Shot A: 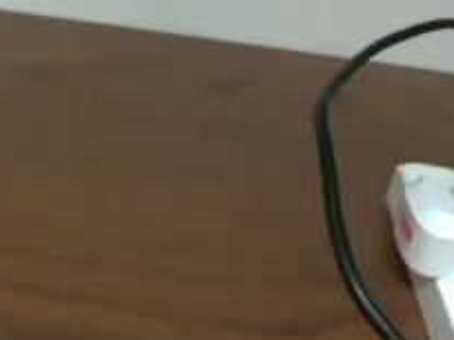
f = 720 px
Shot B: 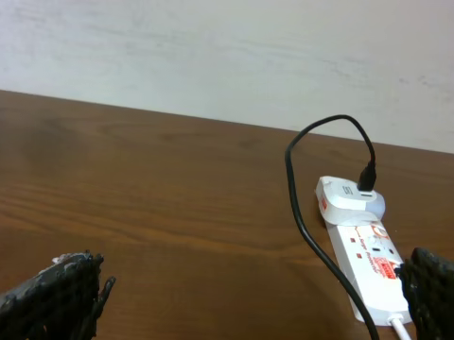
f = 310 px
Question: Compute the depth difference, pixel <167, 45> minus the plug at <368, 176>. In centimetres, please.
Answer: The range offset of pixel <167, 45> beyond the plug at <368, 176> is 21.5 centimeters.

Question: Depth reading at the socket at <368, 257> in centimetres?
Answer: Seen from the camera, the socket at <368, 257> lies at a depth of 30.1 centimeters.

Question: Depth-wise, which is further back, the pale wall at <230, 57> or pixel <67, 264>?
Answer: Looking at the pale wall at <230, 57> and pixel <67, 264>, the one further back is the pale wall at <230, 57>.

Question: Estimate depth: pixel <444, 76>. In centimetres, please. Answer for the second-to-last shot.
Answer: The camera is separated from pixel <444, 76> by 62.5 centimeters.

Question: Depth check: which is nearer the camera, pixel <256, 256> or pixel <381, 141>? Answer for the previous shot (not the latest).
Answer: Between pixel <256, 256> and pixel <381, 141>, the one closer to the camera is pixel <256, 256>.

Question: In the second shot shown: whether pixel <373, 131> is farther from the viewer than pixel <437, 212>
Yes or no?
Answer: yes

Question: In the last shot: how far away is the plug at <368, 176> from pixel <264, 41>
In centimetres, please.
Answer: The segment joining pixel <264, 41> and the plug at <368, 176> has a length of 32.0 centimeters.

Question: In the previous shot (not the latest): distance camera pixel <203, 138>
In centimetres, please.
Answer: The depth at pixel <203, 138> is 47.1 centimeters.

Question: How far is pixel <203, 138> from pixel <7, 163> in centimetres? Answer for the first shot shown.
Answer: Pixel <7, 163> lies at a distance from pixel <203, 138> of about 12.5 centimeters.

